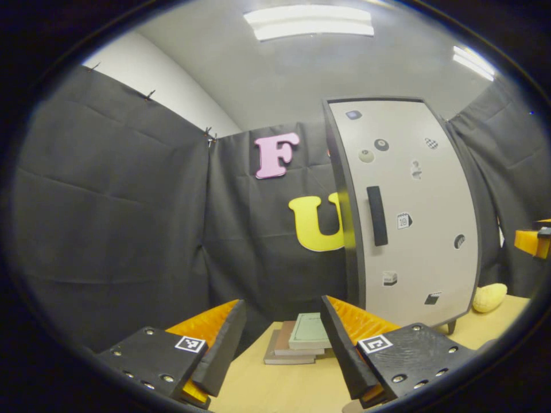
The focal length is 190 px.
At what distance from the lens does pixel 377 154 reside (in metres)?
0.45

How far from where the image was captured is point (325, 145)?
3.734 feet

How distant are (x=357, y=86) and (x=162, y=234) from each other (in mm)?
2735

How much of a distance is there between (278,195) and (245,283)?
24.08 inches

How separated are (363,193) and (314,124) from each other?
1.04m

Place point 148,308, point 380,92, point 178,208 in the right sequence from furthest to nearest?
point 380,92
point 178,208
point 148,308

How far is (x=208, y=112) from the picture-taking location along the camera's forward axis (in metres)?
1.91

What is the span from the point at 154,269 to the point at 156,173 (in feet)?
1.86

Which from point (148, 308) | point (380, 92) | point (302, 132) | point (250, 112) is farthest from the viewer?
point (250, 112)

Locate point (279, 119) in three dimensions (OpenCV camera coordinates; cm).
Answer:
(5.7, -160.1, 267.0)

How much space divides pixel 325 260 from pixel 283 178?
0.60 meters

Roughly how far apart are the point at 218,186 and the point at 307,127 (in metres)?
0.81

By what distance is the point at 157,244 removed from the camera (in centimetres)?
74.1

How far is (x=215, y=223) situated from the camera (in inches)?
42.19

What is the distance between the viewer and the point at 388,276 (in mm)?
365

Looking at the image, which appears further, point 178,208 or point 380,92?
point 380,92

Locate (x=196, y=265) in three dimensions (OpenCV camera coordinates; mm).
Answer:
(-460, 384, 934)

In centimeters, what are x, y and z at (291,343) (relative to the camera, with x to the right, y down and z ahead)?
(4.7, 52.6, 45.5)

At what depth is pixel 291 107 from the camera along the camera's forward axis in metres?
2.36

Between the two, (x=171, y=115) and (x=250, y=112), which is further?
(x=250, y=112)

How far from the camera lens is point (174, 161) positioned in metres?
0.99

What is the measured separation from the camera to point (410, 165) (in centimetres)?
41.2

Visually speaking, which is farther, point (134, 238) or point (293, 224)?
point (293, 224)
